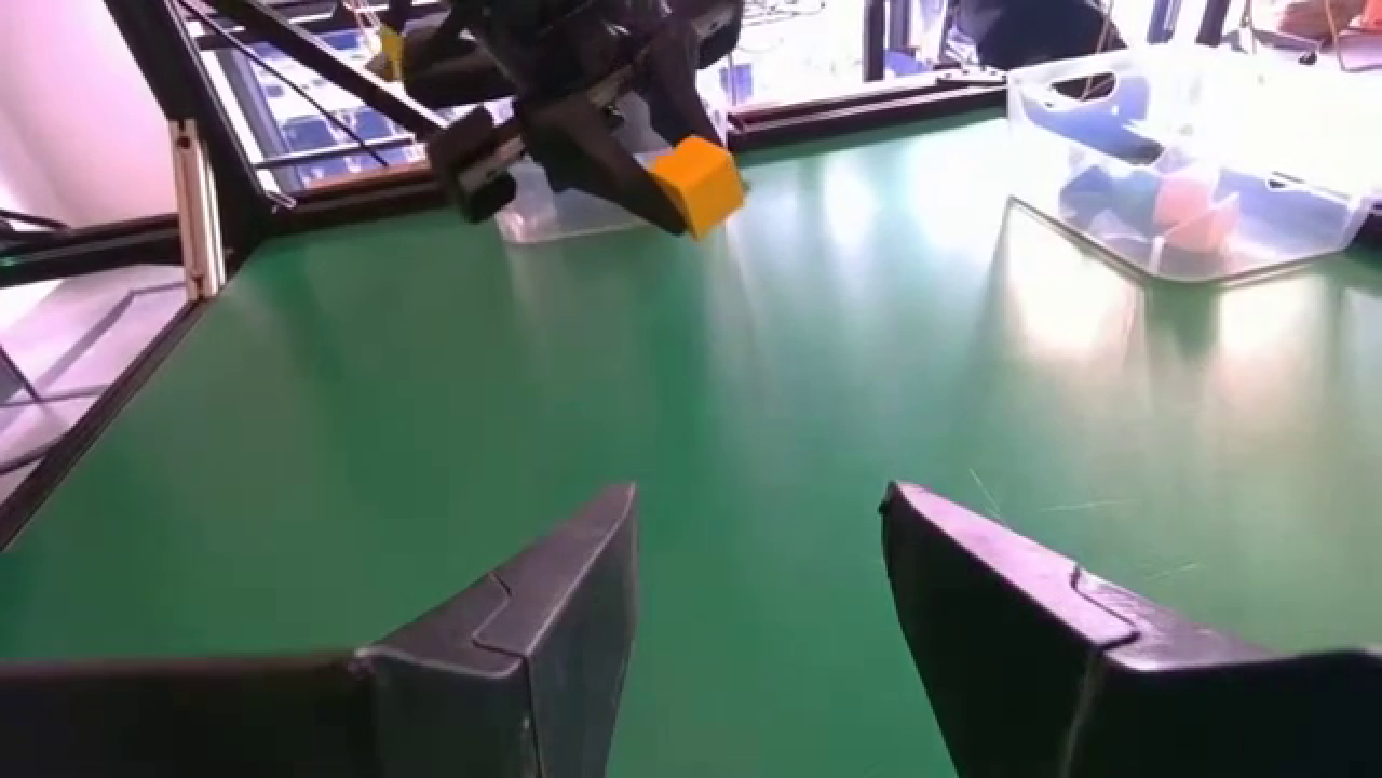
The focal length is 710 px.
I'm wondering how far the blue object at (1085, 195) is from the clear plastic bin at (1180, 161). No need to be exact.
Around 0.08 meters.
